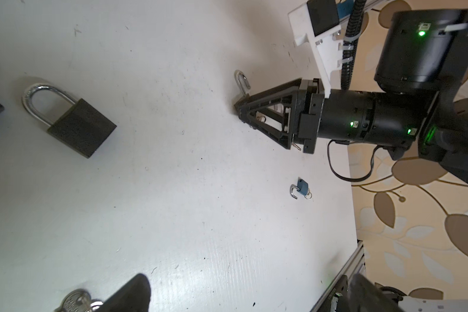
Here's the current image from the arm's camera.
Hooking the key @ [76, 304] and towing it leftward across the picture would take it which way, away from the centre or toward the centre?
away from the centre
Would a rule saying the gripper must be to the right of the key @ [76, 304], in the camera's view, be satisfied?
yes
